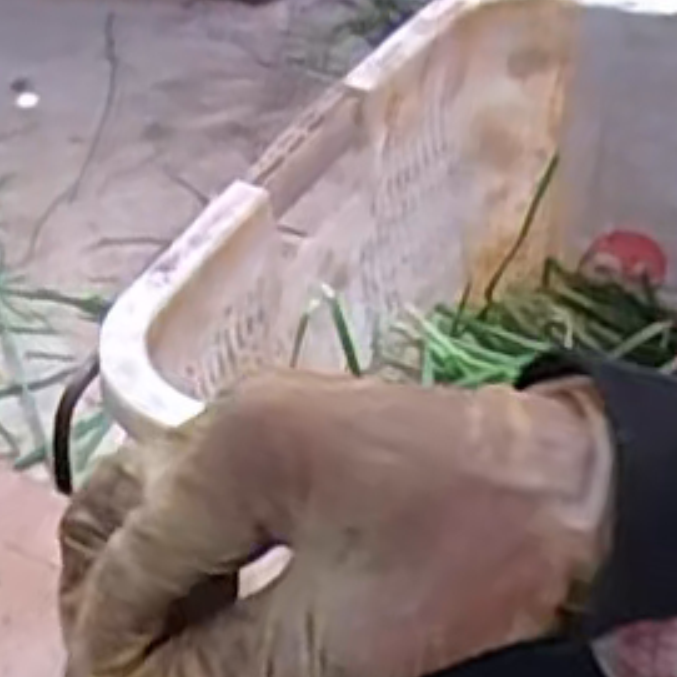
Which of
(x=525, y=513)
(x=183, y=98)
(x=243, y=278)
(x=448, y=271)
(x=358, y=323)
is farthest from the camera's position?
(x=183, y=98)

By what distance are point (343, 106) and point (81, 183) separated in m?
0.621

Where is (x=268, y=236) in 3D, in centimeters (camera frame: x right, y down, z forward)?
(-3.8, -5.6, 77.6)

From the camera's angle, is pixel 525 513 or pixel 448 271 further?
pixel 448 271

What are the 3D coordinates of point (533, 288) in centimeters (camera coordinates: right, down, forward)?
(13.6, -3.5, 101.6)

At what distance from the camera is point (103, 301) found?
1228 millimetres

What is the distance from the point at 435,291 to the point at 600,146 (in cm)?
14.4

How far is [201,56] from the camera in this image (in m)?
1.535

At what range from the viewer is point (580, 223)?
3.235ft

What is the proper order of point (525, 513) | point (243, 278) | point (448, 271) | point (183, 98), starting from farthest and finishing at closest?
point (183, 98)
point (448, 271)
point (243, 278)
point (525, 513)

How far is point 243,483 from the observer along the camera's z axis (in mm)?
279

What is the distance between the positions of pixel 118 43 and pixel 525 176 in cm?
72.8

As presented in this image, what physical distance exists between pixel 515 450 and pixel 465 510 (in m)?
0.018

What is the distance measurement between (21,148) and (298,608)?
124.0cm

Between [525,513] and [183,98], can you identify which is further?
[183,98]

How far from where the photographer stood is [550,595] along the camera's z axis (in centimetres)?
29.0

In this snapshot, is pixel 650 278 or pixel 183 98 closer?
pixel 650 278

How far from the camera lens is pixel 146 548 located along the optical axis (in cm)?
28.5

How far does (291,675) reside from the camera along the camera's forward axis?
0.936 ft

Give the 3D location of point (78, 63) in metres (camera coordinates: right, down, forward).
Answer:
(-0.286, -0.303, 1.551)

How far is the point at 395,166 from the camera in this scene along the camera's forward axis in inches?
35.15

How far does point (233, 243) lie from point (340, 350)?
0.129 metres

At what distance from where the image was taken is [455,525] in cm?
27.9
